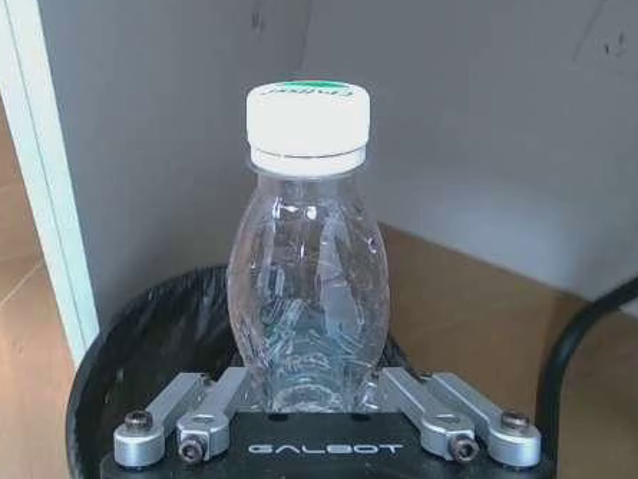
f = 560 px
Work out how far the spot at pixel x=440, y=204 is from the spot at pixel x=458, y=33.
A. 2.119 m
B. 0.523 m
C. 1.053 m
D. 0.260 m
D. 0.260 m
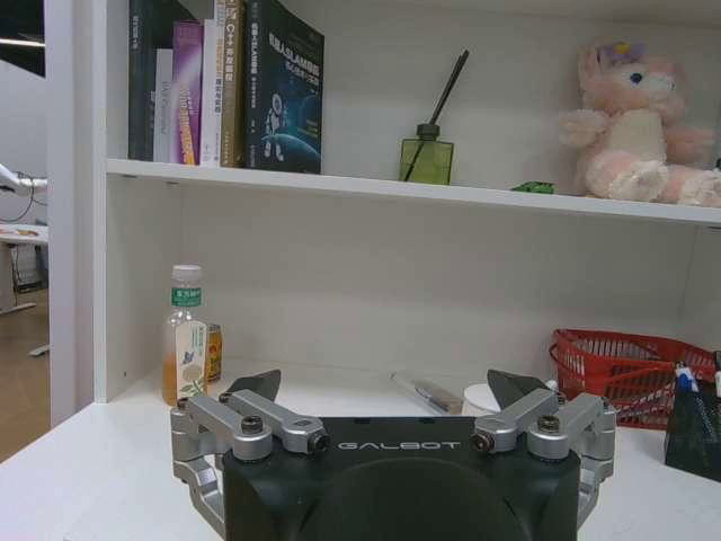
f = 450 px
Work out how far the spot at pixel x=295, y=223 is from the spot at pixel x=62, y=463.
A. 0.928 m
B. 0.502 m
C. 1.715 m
B. 0.502 m
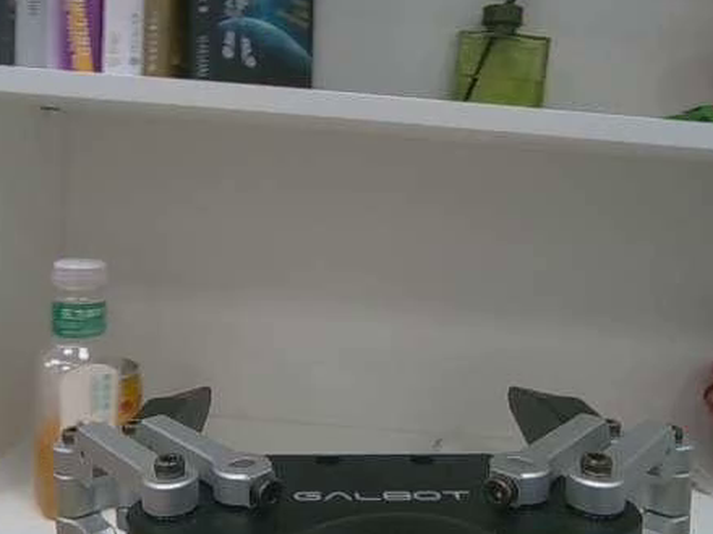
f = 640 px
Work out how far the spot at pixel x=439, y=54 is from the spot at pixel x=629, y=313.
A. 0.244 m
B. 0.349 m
B. 0.349 m
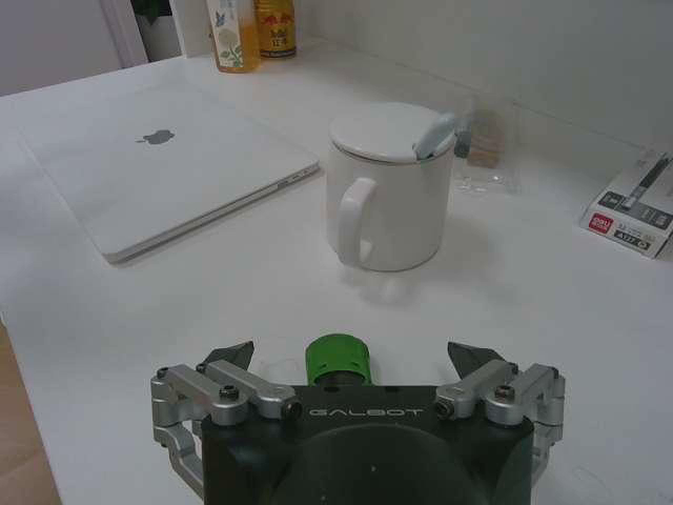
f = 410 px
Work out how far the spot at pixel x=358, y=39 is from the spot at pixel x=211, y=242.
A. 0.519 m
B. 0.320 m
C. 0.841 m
A. 0.519 m
